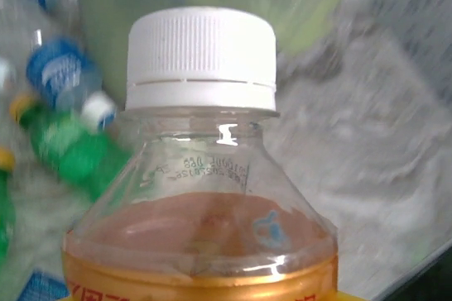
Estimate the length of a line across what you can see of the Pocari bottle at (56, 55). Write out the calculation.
Actual size ≈ 6.0 cm
Edge pixels: (29, 80), (74, 41)
Size in pixels = √((74 − 29)² + (80 − 41)²) = 60 px
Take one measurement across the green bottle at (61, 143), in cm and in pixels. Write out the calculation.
Actual size ≈ 4.9 cm
Edge pixels: (46, 163), (79, 120)
Size in pixels = √((79 − 46)² + (163 − 120)²) = 54 px
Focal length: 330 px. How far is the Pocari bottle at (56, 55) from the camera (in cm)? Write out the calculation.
Depth = focal length × actual size ÷ size in pixels = 330 × 6.0 ÷ 60 = 33.0 cm
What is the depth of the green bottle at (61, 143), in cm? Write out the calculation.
Depth = focal length × actual size ÷ size in pixels = 330 × 4.9 ÷ 54 = 29.9 cm
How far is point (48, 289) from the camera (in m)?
0.248
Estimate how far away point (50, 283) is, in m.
0.250
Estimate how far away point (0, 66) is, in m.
0.315
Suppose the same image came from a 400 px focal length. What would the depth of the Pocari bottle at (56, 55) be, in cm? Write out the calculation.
Depth = focal length × actual size ÷ size in pixels = 400 × 6.0 ÷ 60 = 40.0 cm
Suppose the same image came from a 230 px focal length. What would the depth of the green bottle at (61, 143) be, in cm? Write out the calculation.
Depth = focal length × actual size ÷ size in pixels = 230 × 4.9 ÷ 54 = 20.9 cm
